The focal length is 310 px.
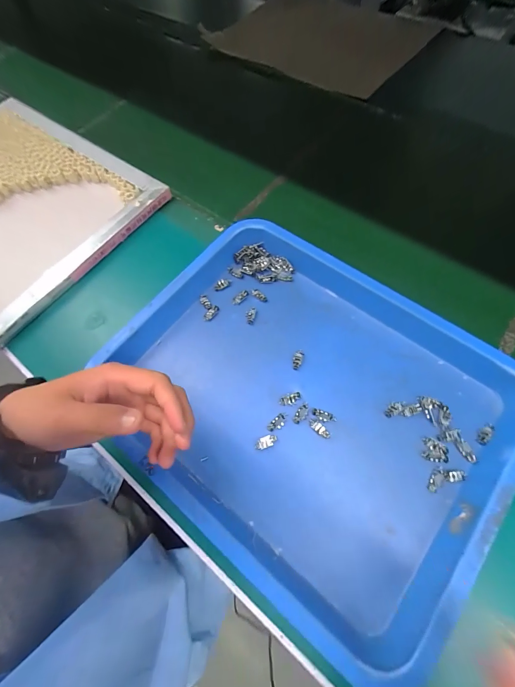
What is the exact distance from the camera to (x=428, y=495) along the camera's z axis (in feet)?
1.053

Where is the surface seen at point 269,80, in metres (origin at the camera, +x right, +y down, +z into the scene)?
(0.027, -0.589, 0.689)

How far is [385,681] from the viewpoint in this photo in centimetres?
24.0

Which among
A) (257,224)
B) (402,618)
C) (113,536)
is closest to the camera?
(402,618)

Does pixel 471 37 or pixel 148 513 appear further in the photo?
pixel 471 37

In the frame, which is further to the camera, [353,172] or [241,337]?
[353,172]

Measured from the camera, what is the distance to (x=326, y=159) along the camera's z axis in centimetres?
86.1

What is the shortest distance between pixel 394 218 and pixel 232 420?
589 millimetres

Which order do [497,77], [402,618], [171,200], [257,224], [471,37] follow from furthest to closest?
1. [497,77]
2. [471,37]
3. [171,200]
4. [257,224]
5. [402,618]

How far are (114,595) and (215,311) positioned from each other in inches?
12.19

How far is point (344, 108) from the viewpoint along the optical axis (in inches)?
26.77

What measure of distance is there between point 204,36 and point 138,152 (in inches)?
13.24

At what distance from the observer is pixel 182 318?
0.424 meters

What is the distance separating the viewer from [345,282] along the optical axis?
1.325 ft

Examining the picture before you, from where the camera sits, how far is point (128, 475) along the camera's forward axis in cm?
35.2

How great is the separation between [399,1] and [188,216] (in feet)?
2.805

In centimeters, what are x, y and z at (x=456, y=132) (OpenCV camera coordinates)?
(36.8, -39.0, 56.8)

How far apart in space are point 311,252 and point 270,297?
8.1 cm

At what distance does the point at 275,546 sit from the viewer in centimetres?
31.3

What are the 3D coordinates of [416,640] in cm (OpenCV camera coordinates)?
(13.1, 24.5, 25.3)

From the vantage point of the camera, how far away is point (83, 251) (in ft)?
1.642

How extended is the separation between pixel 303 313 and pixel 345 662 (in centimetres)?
34.2
